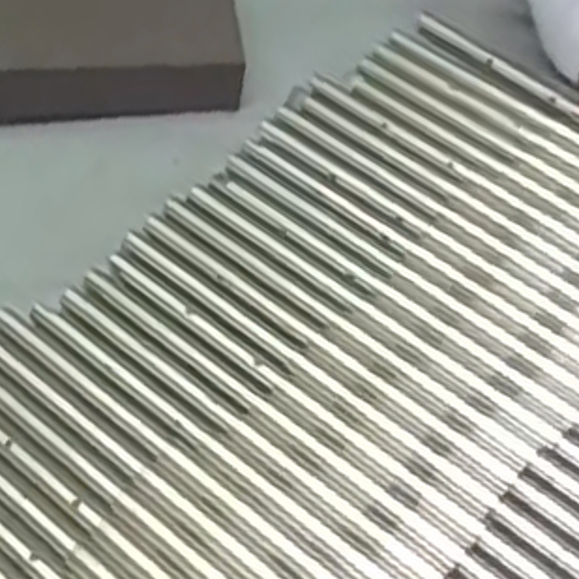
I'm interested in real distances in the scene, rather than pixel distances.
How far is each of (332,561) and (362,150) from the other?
0.156m

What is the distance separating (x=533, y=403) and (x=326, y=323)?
0.066 metres

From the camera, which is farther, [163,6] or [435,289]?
[163,6]

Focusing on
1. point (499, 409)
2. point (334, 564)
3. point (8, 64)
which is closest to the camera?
point (334, 564)

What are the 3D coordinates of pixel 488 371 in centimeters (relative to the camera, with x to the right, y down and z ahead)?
(6.0, 2.5, 36.5)

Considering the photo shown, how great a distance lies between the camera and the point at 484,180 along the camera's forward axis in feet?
1.359

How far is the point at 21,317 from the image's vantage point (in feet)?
1.215

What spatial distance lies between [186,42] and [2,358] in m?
0.130

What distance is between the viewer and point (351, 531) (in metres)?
0.330

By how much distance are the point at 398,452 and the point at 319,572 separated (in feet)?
0.146

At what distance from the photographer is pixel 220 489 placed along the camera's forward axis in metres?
0.335

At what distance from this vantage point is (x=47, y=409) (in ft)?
1.151

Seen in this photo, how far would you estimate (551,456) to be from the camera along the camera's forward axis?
350mm

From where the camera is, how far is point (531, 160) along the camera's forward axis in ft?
1.376

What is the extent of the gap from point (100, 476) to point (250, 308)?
75 mm

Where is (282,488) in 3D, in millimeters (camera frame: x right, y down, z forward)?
(-2, 56, 337)

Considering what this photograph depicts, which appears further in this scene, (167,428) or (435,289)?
(435,289)

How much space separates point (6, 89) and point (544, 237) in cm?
18.9

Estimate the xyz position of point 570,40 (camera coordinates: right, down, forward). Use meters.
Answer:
(0.098, -0.087, 0.432)

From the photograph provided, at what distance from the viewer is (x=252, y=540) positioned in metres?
0.327

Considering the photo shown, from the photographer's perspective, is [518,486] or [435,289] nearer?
[518,486]

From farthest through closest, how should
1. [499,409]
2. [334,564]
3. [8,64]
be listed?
1. [8,64]
2. [499,409]
3. [334,564]

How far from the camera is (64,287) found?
0.379m
